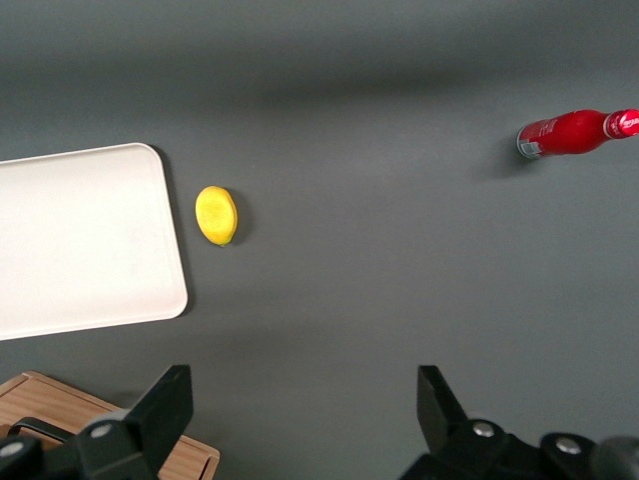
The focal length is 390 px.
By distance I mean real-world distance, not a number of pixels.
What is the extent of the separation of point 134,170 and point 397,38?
1.420 ft

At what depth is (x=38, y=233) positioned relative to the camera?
582mm

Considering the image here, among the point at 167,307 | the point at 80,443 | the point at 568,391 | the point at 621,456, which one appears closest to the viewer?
the point at 80,443

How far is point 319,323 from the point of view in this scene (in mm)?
615

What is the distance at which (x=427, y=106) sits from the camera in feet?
1.861

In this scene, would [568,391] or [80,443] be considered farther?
[568,391]

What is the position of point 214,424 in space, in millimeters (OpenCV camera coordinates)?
(-184, 307, 639)

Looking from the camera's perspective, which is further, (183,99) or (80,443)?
(183,99)

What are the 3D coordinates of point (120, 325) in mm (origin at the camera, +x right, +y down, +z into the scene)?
(-324, 135, 609)

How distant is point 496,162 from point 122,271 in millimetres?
599

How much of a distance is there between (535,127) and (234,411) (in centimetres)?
63.2

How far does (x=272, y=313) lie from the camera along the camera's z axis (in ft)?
2.004

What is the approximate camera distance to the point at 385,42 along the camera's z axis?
55.3cm

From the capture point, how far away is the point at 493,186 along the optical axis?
0.587 metres

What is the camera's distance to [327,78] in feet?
1.833

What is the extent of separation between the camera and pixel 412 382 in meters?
0.634

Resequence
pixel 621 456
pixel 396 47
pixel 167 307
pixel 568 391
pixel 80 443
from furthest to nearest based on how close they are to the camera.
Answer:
pixel 568 391 > pixel 167 307 > pixel 396 47 > pixel 621 456 > pixel 80 443

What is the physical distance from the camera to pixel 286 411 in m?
0.638

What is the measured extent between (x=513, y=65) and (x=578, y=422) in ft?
1.956

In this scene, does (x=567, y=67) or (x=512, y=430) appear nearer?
(x=567, y=67)

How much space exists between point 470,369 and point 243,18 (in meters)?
0.645

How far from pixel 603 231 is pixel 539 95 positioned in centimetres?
23.7

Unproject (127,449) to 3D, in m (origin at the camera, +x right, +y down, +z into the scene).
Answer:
(-0.049, 0.052, 0.096)
